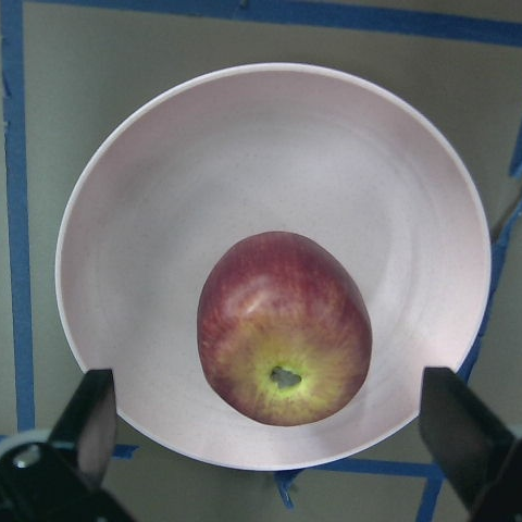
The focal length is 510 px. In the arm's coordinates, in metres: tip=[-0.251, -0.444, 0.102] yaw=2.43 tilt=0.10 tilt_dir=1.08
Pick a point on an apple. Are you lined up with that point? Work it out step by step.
Apple: pixel (284, 342)
Spot straight below the gripper: (261, 344)
Offset right in the picture ~ 0.009 m
Offset up in the picture ~ 0.001 m
Picture right, in the arm's axes = (cos(yaw), sin(yaw)) = (cos(2.43), sin(2.43)) = (-0.757, 0.653)
Picture up, in the arm's axes = (-sin(yaw), cos(yaw)) = (-0.653, -0.757)
Move = offset right * picture right + offset up * picture up = 0.009 * (-0.757, 0.653) + 0.001 * (-0.653, -0.757) = (-0.007, 0.005) m
New position = tip + move = (-0.251, -0.444) + (-0.007, 0.005) = (-0.258, -0.439) m
Length of the move = sqrt((-0.007)**2 + 0.005**2) = 0.009 m
Lined up (within 0.02 m)? 0.009 < 0.02, so yes
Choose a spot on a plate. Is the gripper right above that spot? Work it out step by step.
Plate: pixel (252, 163)
Spot straight below the gripper: (261, 344)
Offset right in the picture ~ 0.001 m
Offset up in the picture ~ 0.057 m
Picture right, in the arm's axes = (cos(yaw), sin(yaw)) = (cos(2.43), sin(2.43)) = (-0.757, 0.653)
Picture up, in the arm's axes = (-sin(yaw), cos(yaw)) = (-0.653, -0.757)
Move = offset right * picture right + offset up * picture up = 0.001 * (-0.757, 0.653) + 0.057 * (-0.653, -0.757) = (-0.038, -0.042) m
New position = tip + move = (-0.251, -0.444) + (-0.038, -0.042) = (-0.289, -0.486) m
Length of the move = sqrt((-0.038)**2 + (-0.042)**2) = 0.057 m
Lined up (within 0.02 m)? 0.057 >= 0.02, so no
